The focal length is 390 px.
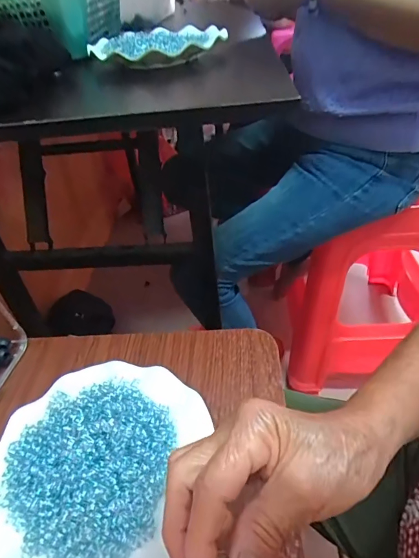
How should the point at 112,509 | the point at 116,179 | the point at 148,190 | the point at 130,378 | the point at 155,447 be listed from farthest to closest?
the point at 116,179 > the point at 148,190 > the point at 130,378 > the point at 155,447 > the point at 112,509

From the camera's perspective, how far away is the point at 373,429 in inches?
8.49

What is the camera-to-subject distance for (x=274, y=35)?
139.6 cm

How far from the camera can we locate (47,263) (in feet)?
2.091

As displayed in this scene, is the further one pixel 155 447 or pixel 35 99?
pixel 35 99

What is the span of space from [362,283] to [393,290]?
0.121 metres

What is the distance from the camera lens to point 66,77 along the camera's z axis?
604mm

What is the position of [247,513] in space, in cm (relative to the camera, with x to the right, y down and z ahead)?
(1.9, 11.9, 19.7)

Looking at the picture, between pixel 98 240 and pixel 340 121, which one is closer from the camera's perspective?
pixel 340 121

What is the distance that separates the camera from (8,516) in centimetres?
28.8

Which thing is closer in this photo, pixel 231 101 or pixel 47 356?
pixel 47 356

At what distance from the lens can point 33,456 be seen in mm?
311

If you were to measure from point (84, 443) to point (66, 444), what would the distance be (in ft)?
0.047

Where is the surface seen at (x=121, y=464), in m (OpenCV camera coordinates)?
(-0.068, 0.143, 0.300)

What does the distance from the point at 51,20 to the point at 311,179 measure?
1.472ft

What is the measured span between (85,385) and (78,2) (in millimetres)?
535

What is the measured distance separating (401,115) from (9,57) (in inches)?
23.16

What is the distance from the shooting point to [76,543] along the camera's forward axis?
10.57 inches

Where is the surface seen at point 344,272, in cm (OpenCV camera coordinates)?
(26.8, -1.2, 77.3)

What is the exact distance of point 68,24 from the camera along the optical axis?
0.564 metres

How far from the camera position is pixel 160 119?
0.384m

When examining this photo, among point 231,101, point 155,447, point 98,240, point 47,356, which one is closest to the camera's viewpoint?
point 155,447

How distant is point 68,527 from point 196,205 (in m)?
0.427
